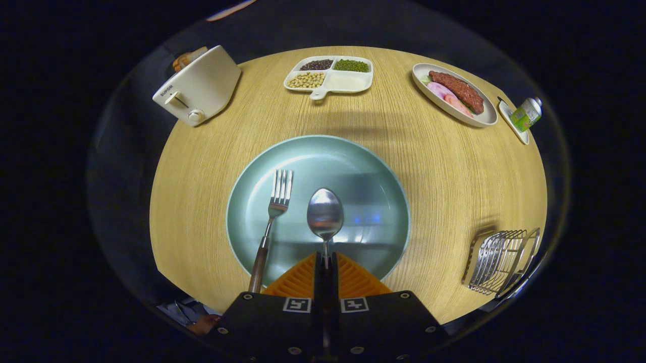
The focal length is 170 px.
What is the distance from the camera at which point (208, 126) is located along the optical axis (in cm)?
27.3

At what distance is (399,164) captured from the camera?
0.199m

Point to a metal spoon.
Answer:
[325, 214]

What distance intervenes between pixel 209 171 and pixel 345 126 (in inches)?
9.75

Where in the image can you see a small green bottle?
(526, 113)

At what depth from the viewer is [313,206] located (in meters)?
0.185

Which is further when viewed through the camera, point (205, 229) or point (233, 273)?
point (205, 229)

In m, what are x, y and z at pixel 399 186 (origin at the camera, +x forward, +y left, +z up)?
(0.160, -0.076, 0.002)

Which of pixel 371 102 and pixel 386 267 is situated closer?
pixel 386 267

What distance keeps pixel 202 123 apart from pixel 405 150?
0.428 meters

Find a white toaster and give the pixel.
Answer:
(199, 91)

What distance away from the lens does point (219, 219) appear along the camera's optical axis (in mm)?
216

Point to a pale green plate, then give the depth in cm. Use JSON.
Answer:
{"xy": [354, 156], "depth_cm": 18.8}

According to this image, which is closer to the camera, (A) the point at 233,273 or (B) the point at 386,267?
(B) the point at 386,267

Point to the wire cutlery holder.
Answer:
(499,260)

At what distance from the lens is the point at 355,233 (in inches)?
7.10

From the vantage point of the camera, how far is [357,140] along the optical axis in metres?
0.216

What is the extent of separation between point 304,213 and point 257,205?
0.210 feet

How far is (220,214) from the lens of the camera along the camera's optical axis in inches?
8.55

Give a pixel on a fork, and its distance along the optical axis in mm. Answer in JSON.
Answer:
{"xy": [275, 206], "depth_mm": 197}

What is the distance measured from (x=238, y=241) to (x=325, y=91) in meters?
0.281

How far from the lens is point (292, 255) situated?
0.183 m

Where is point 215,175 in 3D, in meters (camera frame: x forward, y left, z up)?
(0.236, 0.189, 0.025)
